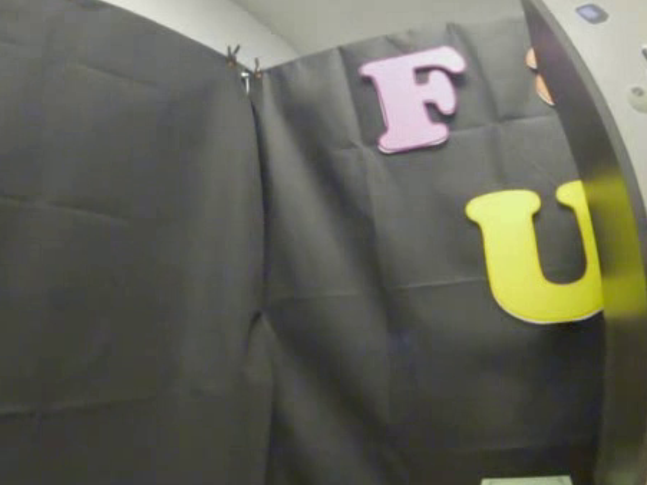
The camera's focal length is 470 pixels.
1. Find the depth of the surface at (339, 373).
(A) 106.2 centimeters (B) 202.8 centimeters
A
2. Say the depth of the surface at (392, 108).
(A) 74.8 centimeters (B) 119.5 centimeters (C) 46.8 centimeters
B
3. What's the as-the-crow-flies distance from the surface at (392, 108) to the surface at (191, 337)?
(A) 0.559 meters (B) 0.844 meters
B
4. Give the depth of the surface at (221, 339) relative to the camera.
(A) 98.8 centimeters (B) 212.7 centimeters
A
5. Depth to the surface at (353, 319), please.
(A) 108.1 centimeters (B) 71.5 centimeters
A
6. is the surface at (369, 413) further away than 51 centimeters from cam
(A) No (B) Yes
B
